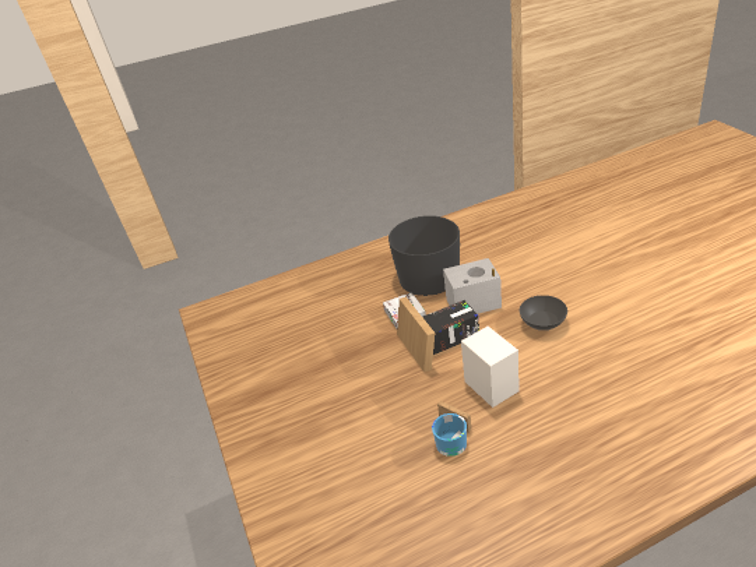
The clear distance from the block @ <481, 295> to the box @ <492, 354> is 5 inches.
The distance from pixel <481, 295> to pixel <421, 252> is 8 inches.
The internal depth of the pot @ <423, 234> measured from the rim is 4 inches.
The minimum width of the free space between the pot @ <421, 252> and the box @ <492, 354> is 8 inches.
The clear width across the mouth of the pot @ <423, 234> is 5 inches.
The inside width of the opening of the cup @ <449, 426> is 2 inches.
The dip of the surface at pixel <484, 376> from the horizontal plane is 90 degrees.
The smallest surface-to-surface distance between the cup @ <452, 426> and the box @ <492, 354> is 3 inches.
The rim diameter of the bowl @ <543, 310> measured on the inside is 3 inches.
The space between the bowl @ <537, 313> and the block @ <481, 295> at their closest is 2 inches.
